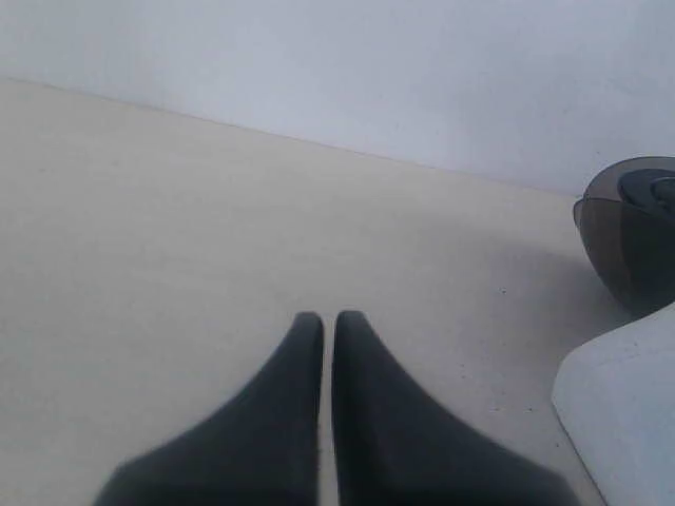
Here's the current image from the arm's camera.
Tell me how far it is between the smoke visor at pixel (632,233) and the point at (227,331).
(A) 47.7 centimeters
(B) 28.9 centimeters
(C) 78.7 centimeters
B
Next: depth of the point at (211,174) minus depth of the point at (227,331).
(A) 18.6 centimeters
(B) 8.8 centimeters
A
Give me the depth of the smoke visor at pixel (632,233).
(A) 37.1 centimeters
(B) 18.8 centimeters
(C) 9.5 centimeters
A
